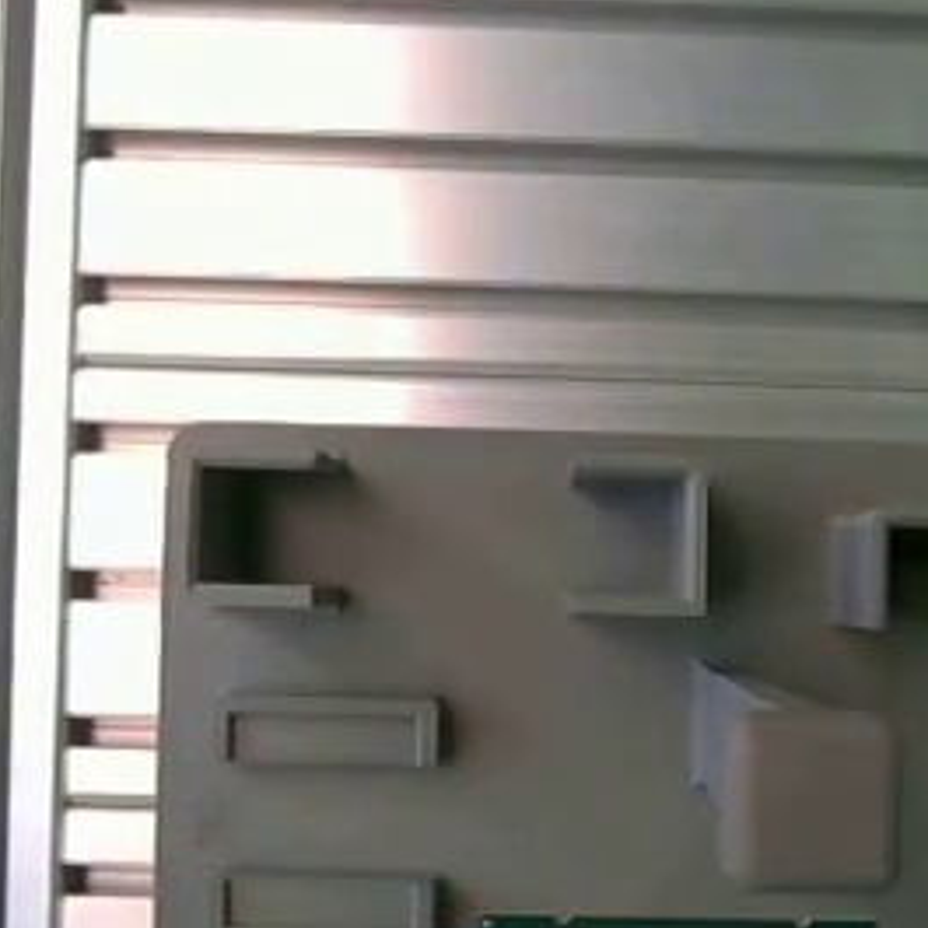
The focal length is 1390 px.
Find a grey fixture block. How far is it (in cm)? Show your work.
Position in the image: (793, 772)
Opposite edges: (793, 695), (793, 887)
Apparent size = 887 - 695 = 192 px
Actual size: about 3.2 cm
Distance = focal length * actual size / apparent size = 1390 * 3.2 / 192 = 23.2 cm
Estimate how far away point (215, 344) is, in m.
0.377
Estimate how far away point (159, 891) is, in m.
0.367
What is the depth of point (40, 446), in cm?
37.4
